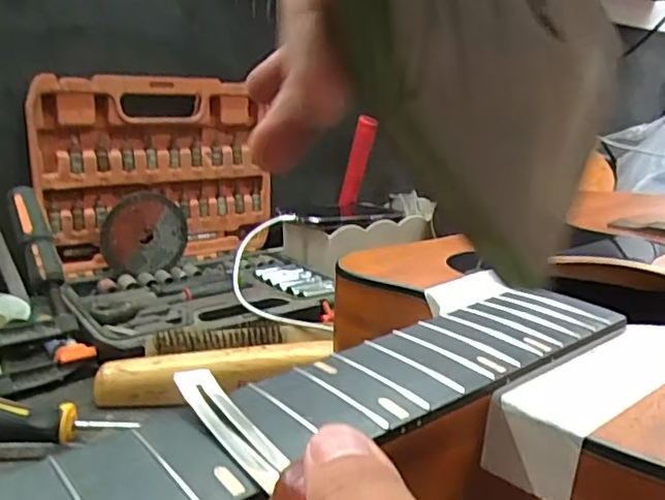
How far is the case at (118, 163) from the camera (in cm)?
64.6
